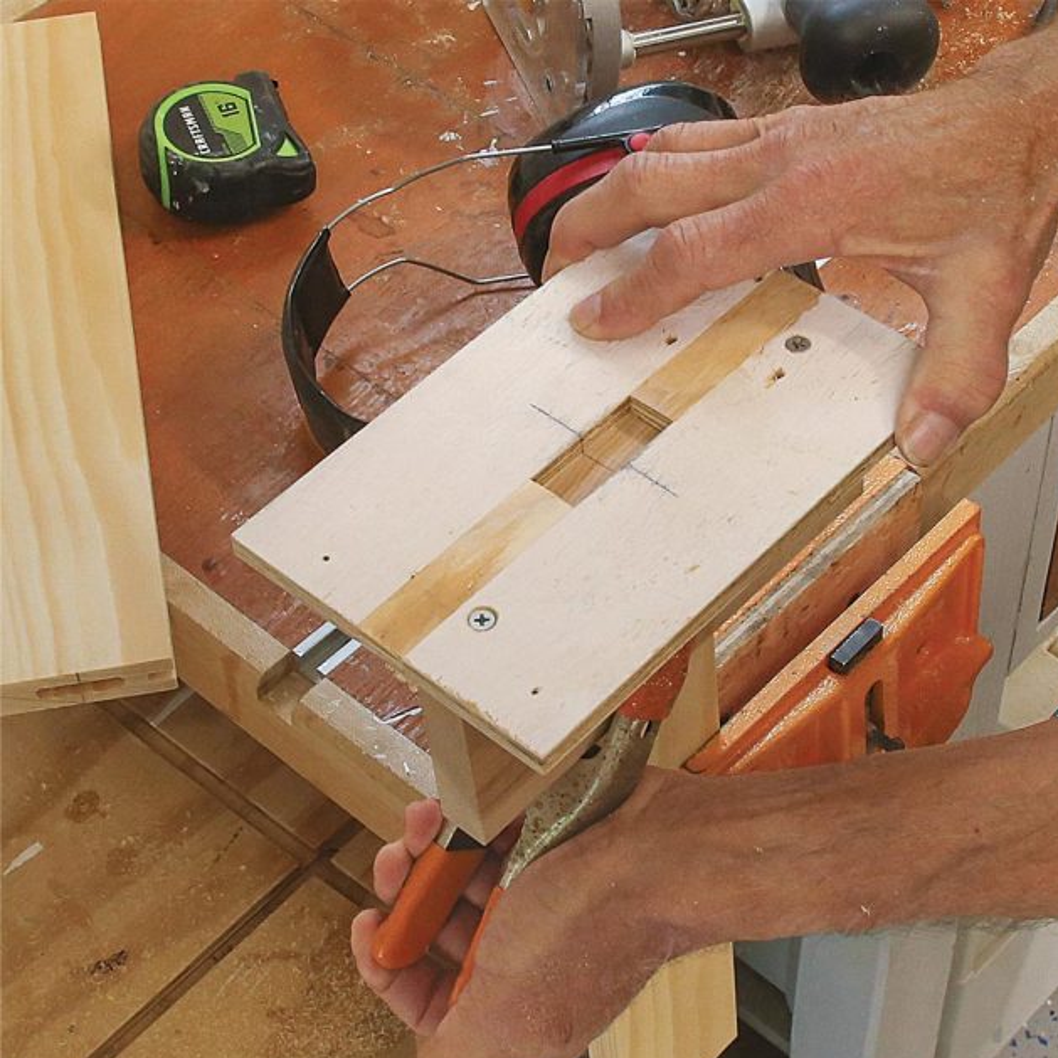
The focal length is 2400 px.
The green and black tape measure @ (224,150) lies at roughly 96.4 cm from the camera.
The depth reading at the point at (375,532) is 66.5 cm.
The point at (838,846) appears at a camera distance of 74.5 cm.
